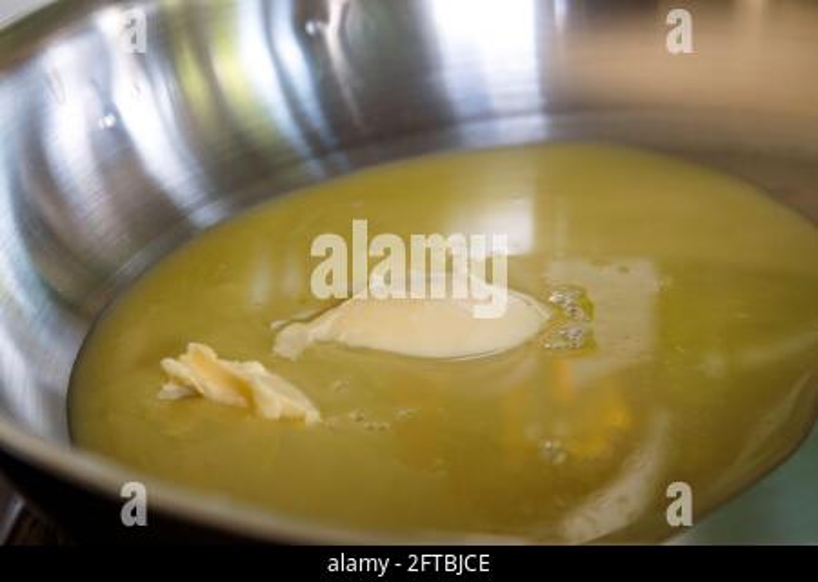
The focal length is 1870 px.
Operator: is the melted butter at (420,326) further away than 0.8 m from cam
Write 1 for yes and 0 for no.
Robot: 0
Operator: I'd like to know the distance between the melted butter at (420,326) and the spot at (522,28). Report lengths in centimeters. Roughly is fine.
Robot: Approximately 14 cm.
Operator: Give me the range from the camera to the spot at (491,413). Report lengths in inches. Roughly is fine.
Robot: Approximately 17 in.
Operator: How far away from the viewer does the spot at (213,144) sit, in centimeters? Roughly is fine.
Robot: Approximately 52 cm.
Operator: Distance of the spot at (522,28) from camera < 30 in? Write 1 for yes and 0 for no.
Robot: 1
